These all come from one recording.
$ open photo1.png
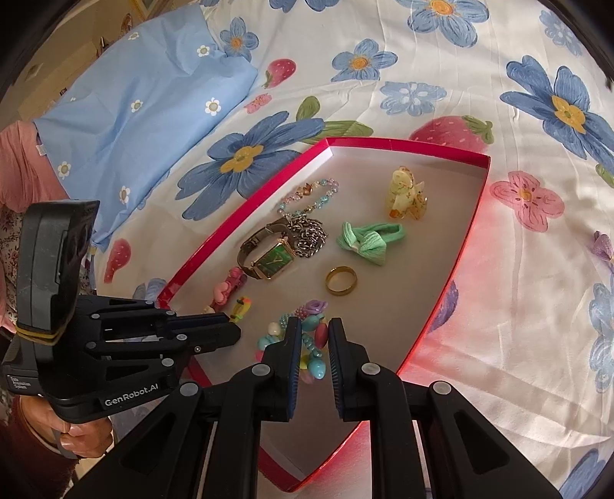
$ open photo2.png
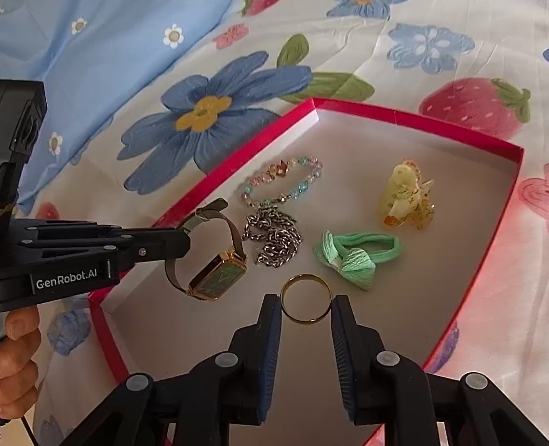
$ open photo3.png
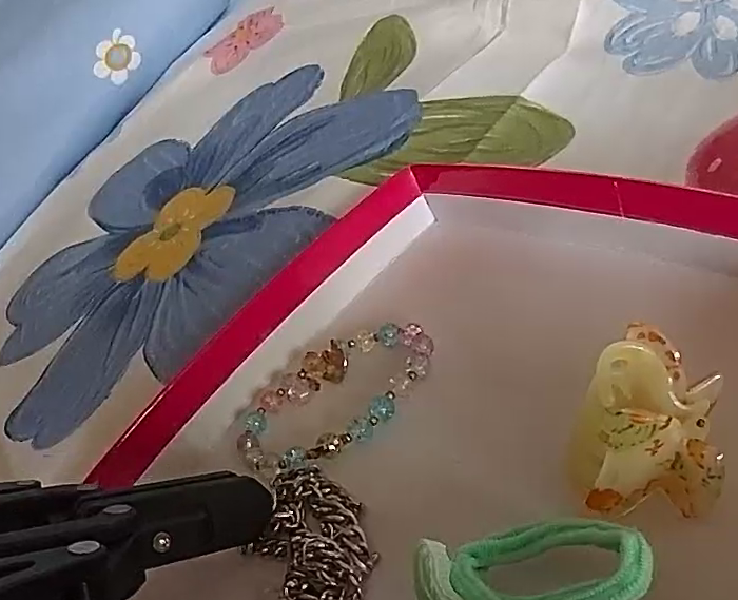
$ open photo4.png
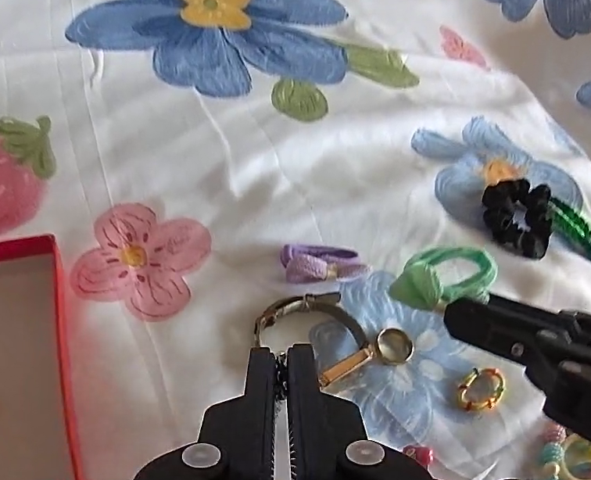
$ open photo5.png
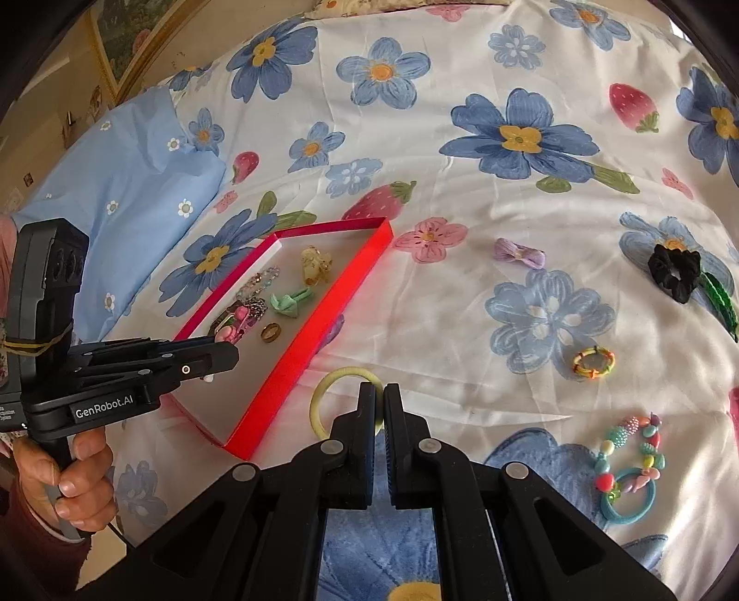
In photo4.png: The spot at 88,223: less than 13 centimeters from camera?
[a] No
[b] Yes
[a]
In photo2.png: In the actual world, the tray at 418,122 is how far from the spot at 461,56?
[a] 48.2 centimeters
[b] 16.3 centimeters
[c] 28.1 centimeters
[b]
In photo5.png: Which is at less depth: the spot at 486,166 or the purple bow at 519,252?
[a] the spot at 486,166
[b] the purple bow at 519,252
[b]
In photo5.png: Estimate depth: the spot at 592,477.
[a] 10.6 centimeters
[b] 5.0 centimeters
[a]
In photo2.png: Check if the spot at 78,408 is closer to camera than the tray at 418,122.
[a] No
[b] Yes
[b]
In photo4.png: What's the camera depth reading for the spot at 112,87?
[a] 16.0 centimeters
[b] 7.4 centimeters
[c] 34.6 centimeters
[c]
